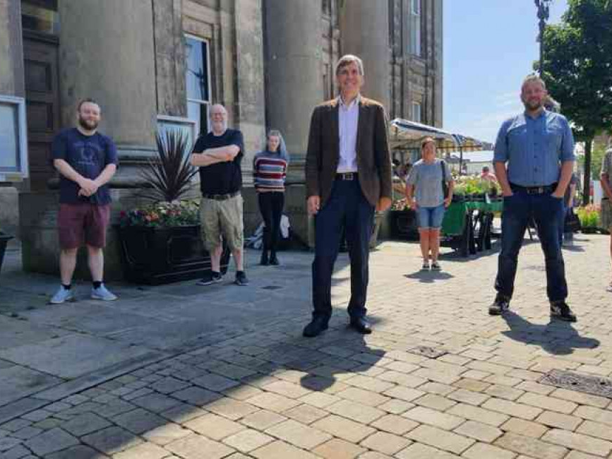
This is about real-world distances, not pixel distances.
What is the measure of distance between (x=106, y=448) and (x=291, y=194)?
7.86 m

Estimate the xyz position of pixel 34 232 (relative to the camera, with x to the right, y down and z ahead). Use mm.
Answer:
(-3141, 37, 7062)

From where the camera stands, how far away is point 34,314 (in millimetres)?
5226

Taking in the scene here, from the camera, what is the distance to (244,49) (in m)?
13.0

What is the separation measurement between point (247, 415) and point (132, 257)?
4.03m

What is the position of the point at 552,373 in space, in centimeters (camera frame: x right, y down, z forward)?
(145, 85, 352)

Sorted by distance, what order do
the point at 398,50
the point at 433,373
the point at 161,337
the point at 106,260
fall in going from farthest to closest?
the point at 398,50
the point at 106,260
the point at 161,337
the point at 433,373

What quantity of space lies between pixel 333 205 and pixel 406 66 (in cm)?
1894

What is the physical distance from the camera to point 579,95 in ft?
82.6

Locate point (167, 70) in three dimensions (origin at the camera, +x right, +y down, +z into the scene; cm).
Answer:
(-261, -299, 1147)

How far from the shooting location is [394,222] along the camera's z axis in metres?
12.2

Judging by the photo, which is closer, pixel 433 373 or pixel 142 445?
pixel 142 445

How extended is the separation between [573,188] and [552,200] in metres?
2.62

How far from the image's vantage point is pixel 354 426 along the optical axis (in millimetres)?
2807

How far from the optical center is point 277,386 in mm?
3357

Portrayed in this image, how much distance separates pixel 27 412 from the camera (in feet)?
10.2

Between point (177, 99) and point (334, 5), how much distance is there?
28.1ft

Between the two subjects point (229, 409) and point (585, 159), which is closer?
point (229, 409)

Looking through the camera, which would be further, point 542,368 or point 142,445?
point 542,368

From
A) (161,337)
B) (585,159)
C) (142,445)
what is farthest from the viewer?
(585,159)

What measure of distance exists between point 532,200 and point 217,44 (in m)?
9.16

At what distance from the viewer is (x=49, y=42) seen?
35.8ft

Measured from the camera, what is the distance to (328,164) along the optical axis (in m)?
4.54
